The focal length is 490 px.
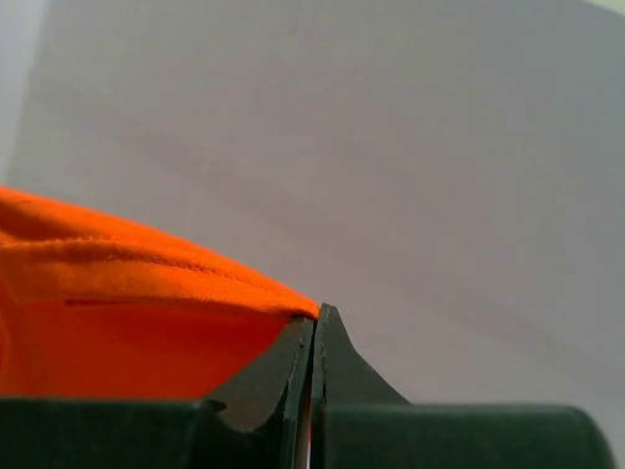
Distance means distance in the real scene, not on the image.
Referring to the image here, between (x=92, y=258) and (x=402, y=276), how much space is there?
605 millimetres

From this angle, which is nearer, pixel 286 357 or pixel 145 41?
pixel 286 357

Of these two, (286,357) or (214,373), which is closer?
(286,357)

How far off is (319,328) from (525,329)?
64.1 cm

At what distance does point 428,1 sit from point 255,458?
73.4 centimetres

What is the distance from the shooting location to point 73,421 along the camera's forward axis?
33 millimetres

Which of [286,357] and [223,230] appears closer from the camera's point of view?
[286,357]

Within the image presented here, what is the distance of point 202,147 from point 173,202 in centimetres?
11.0

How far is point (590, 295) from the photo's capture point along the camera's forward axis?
63.6 cm

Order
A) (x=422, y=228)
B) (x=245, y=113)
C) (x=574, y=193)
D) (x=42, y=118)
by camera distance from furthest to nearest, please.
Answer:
1. (x=42, y=118)
2. (x=245, y=113)
3. (x=422, y=228)
4. (x=574, y=193)

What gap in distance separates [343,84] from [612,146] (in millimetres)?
377

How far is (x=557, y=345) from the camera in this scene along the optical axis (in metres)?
0.657

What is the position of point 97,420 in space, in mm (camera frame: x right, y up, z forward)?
(-15, -13, 33)

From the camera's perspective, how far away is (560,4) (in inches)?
24.34

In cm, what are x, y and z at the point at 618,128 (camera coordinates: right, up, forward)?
(39.4, 13.7, 60.7)

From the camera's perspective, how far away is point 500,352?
2.253ft

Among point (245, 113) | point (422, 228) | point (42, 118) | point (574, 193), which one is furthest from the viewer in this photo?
point (42, 118)

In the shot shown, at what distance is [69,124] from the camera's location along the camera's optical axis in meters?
0.914

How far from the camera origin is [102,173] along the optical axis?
2.960 ft

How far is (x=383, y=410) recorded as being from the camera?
33 millimetres

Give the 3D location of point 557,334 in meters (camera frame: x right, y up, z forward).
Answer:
(0.346, -0.141, 0.657)

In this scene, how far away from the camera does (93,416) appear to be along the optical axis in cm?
3.3

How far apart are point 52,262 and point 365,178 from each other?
59.9 centimetres
